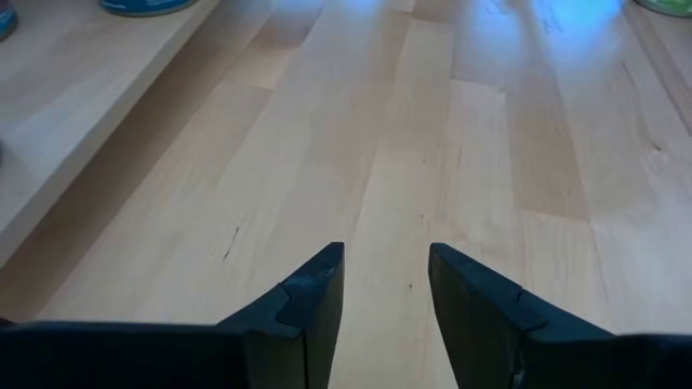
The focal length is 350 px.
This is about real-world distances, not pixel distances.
Going straight from the point at [248, 211] to the point at [555, 247] covers seventeen centimetres.
The range from the camera to the point at [67, 110] is eighteen centimetres.
The Euclidean distance from the point at [549, 238] to the point at [210, 214] measures nineteen centimetres.
The point at [407, 151] appears at a camera distance of twenty-three centimetres.
The range from the camera to the point at [248, 211] is twenty centimetres.
From where the picture was taken, the point at [210, 214] is about twenty centimetres away.
